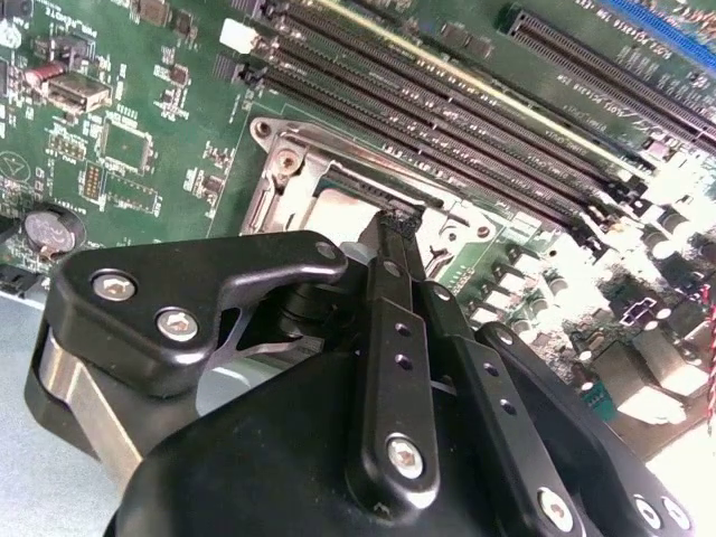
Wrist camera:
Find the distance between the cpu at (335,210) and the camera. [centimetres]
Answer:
about 16.8 cm
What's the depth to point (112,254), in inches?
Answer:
about 2.9 in
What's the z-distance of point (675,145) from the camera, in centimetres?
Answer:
about 15.8 cm
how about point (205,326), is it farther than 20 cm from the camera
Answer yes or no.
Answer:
no
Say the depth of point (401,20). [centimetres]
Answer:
about 13.9 cm
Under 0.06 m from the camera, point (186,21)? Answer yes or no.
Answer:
no
